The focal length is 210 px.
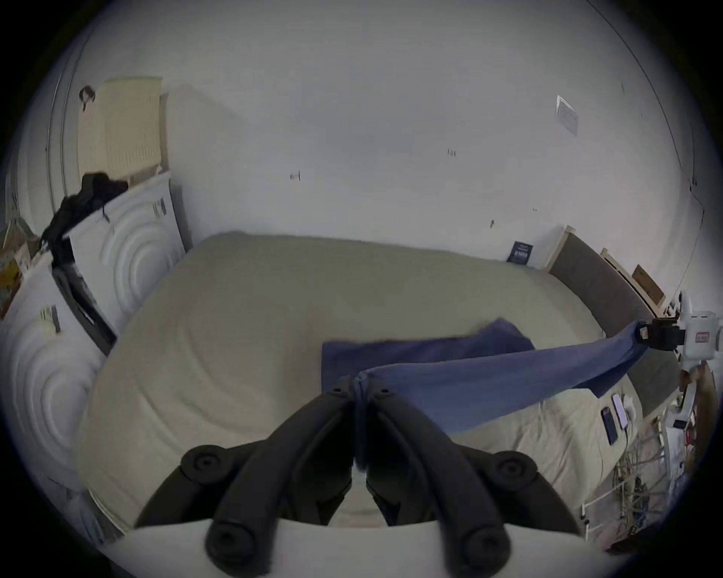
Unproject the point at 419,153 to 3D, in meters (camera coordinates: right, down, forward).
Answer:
(0.235, -0.561, 0.740)

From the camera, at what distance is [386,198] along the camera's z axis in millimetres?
867

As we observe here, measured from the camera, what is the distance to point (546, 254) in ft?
3.465

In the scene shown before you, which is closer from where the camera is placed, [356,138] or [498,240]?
[356,138]

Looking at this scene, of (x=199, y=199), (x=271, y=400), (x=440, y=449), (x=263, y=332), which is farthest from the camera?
(x=199, y=199)

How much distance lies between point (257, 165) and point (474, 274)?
1055 mm

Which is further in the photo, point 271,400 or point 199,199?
point 199,199

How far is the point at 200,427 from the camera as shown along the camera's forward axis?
27.1 centimetres

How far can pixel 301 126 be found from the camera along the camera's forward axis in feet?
2.153

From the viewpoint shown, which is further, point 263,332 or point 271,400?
point 263,332

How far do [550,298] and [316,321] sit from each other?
1.094m

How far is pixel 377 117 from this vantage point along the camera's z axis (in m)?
0.647

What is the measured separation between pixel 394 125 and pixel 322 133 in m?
0.285

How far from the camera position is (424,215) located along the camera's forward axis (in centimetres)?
91.6

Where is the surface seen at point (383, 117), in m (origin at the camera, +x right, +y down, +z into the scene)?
(0.084, -0.668, 0.646)

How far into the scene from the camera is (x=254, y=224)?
91.0cm

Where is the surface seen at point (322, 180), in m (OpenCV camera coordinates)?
(-0.164, -0.458, 0.808)

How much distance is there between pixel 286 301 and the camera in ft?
1.882

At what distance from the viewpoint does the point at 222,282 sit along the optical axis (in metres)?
0.597

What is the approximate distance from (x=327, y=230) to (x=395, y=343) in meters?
0.651

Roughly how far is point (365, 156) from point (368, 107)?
20.9cm

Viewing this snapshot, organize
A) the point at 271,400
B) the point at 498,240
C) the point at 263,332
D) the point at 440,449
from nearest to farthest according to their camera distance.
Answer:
the point at 440,449, the point at 271,400, the point at 263,332, the point at 498,240

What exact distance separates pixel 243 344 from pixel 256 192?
70.5cm
